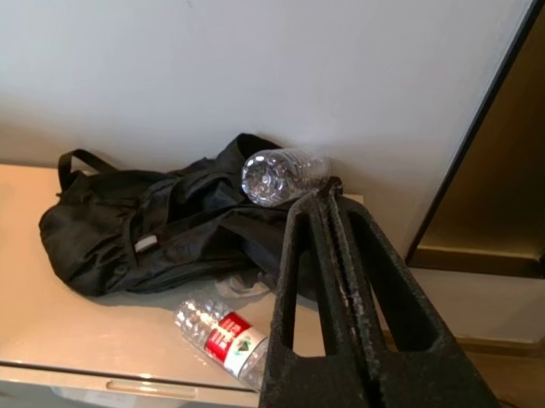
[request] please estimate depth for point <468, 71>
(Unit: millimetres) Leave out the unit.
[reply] 599
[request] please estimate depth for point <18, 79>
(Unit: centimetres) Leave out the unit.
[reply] 67.7
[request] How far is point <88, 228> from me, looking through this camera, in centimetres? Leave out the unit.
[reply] 64.1
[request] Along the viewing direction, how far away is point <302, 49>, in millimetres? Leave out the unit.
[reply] 596
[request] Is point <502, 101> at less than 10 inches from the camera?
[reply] nope
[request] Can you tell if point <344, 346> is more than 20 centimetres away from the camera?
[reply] nope
